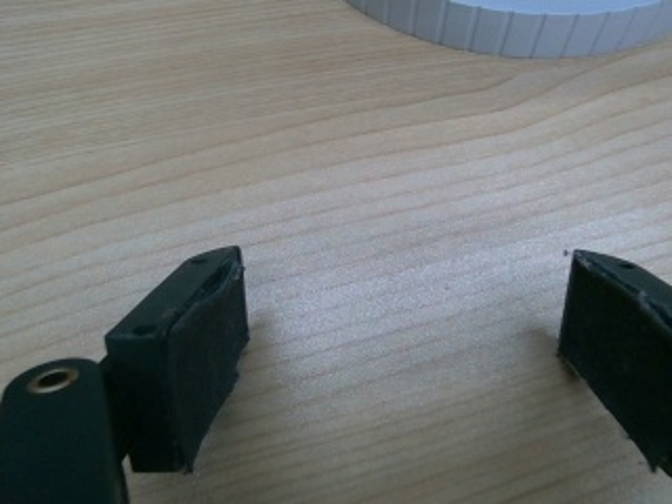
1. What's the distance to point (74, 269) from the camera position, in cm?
approx. 11.6 cm
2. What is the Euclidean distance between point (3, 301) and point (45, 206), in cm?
approx. 2.7 cm
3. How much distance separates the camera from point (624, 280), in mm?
approx. 72 mm
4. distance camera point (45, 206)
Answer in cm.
approx. 12.6 cm
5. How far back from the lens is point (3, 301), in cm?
approx. 11.3 cm
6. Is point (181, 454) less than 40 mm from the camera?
no
